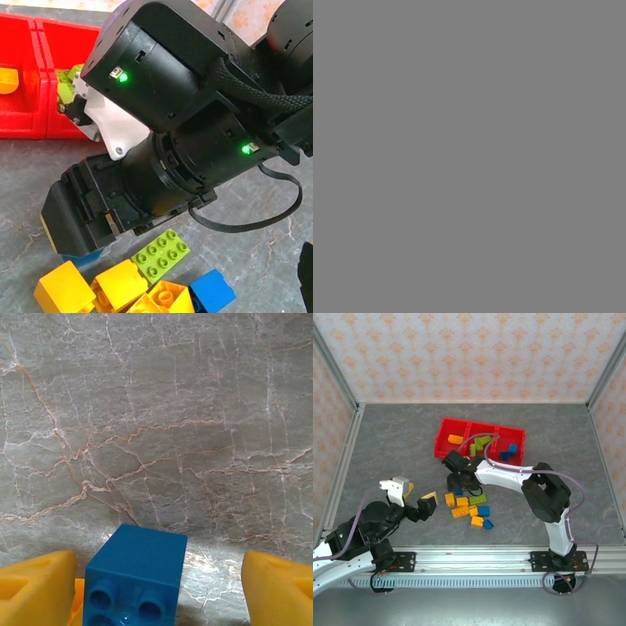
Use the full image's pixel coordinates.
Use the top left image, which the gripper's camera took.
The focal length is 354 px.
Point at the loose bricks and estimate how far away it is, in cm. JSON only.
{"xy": [119, 286], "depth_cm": 30.4}
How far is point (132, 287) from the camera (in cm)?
30.7
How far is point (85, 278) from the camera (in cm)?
33.1
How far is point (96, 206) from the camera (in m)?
0.250
